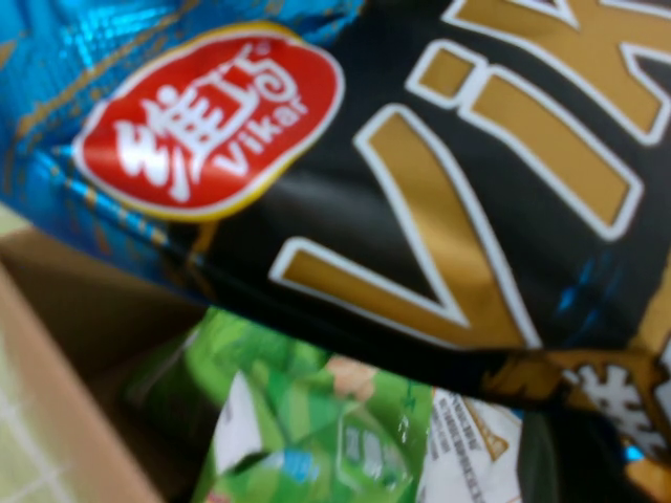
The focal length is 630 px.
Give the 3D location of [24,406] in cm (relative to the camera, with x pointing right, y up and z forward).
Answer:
(-18.7, -8.5, 38.9)

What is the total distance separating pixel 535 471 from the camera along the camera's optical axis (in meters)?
0.087

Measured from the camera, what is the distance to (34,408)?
389mm

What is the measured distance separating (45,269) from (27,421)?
0.145 m

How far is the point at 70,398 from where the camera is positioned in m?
0.214

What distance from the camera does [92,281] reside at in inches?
12.20

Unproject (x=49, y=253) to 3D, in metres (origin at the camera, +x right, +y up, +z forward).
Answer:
(-0.125, 0.005, 0.282)

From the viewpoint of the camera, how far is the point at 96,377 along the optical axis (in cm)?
36.6

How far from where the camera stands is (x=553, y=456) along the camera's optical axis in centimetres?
8.8

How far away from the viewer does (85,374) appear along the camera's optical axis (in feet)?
1.174

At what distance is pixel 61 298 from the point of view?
30.2cm

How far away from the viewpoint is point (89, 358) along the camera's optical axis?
0.350m

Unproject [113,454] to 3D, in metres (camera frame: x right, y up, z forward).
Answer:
(-0.069, -0.059, 0.200)
